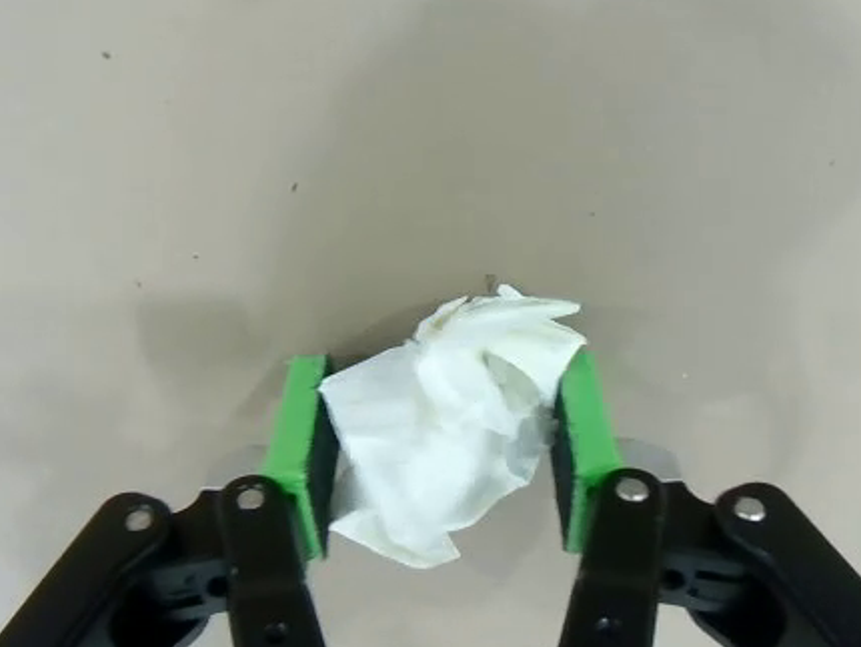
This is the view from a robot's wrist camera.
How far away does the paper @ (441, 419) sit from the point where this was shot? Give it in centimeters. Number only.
12.6
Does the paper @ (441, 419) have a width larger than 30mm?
yes
